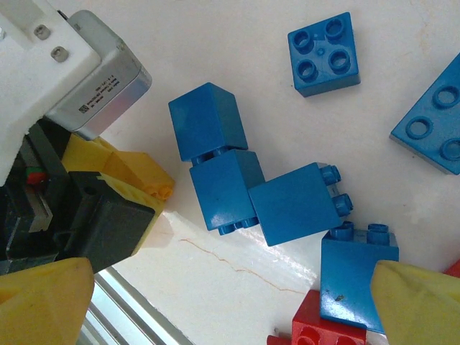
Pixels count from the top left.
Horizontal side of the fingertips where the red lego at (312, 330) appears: right
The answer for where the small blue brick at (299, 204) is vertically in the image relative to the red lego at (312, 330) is up.
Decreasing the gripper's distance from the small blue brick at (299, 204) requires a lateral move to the right.
